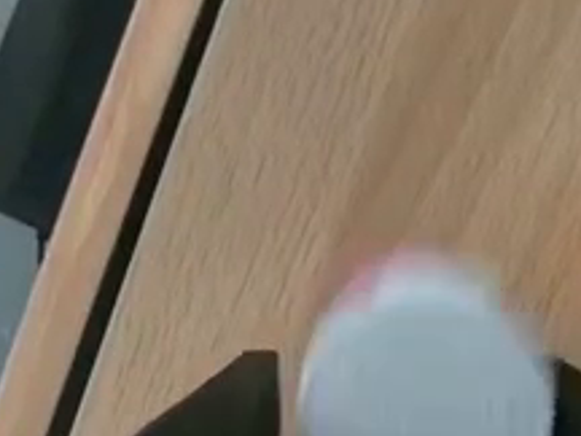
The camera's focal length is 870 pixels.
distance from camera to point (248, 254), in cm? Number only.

15.1

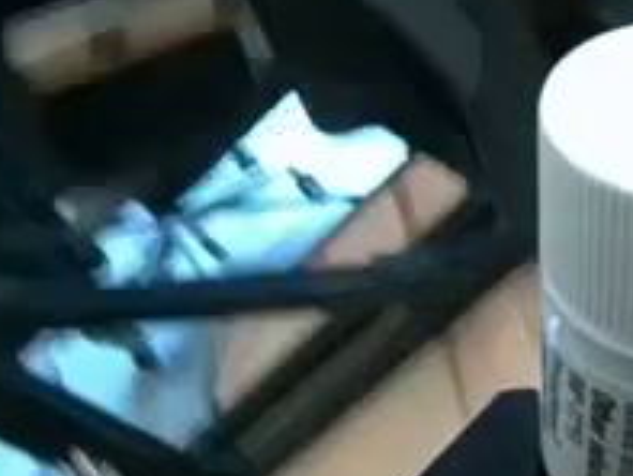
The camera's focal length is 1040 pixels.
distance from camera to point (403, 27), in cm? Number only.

13.6

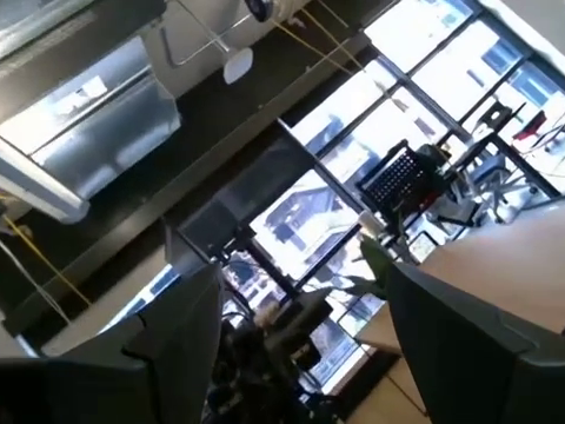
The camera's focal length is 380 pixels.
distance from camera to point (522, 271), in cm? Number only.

35.1

